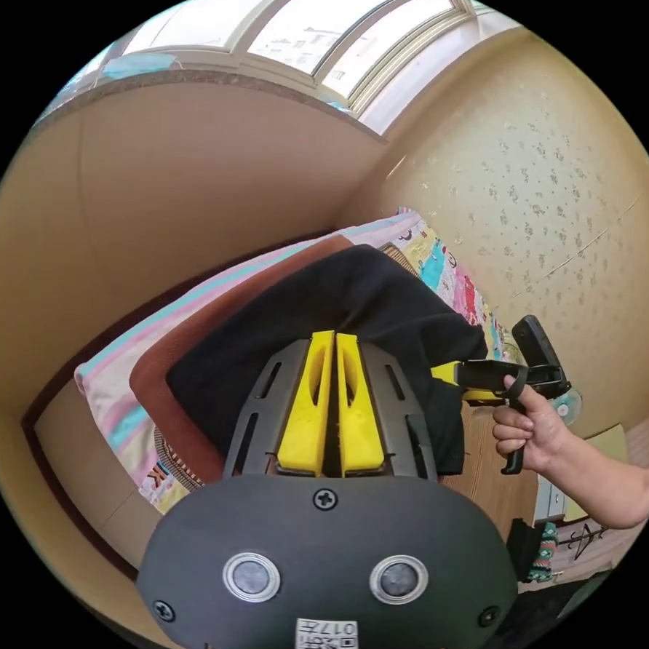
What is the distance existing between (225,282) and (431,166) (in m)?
1.585

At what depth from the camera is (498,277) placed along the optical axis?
1.170 metres

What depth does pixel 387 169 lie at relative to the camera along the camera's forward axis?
1.273 metres

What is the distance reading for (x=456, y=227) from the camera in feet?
3.975

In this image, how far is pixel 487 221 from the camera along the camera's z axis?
3.453ft

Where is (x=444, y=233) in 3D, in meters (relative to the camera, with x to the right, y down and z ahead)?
(0.880, -0.699, 1.289)

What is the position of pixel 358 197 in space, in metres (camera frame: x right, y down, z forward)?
(0.269, -1.068, 1.523)

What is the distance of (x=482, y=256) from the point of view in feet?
3.898

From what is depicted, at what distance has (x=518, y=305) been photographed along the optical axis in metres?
1.144

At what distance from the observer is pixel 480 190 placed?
3.197ft

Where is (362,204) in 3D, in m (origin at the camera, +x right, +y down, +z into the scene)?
(0.307, -1.007, 1.540)

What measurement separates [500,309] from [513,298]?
0.139m

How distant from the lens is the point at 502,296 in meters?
1.206

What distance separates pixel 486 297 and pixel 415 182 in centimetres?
103.1

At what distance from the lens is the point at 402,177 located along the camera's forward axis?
1244mm
